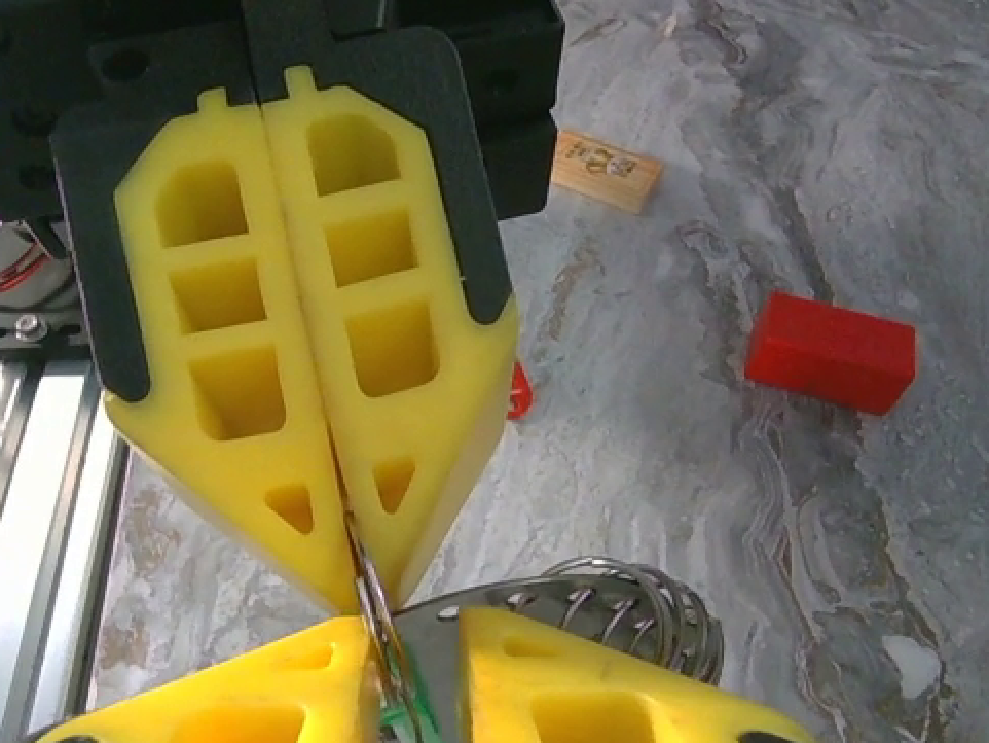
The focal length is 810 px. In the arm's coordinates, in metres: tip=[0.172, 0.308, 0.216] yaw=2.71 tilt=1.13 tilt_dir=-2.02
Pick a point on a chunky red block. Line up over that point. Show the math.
Chunky red block: pixel (846, 357)
Going straight down, the gripper lands: below the image
Error right in the image ≈ 0.181 m
Error up in the image ≈ 0.171 m
Image right, in the arm's axes = (cos(yaw), sin(yaw)) = (cos(2.71), sin(2.71)) = (-0.908, 0.418)
Image up, in the arm's axes = (-sin(yaw), cos(yaw)) = (-0.418, -0.908)
Move = error right × image right + error up × image up = 0.181 × (-0.908, 0.418) + 0.171 × (-0.418, -0.908) = (-0.236, -0.080) m
Goal = tip + move = (0.172, 0.308) + (-0.236, -0.080) = (-0.064, 0.228) m
Length of the move = √((-0.236)² + (-0.080)²) = 0.249 m
Already lined up (within 0.02 m)? 0.249 ≥ 0.02, so no
